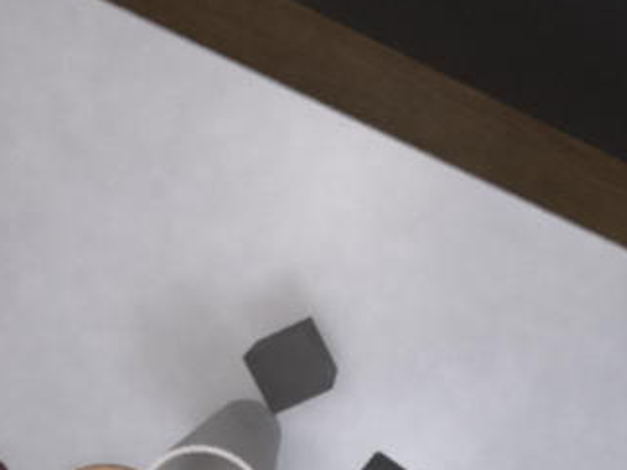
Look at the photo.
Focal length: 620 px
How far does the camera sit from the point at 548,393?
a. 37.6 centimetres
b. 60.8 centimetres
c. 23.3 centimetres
a.

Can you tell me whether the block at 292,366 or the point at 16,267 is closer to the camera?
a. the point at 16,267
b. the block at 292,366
b.

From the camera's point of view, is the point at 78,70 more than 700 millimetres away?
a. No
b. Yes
a.

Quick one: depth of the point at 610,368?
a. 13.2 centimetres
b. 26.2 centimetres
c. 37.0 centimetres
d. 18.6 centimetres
c.

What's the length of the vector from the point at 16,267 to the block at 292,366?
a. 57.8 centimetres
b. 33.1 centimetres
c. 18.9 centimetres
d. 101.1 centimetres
c.

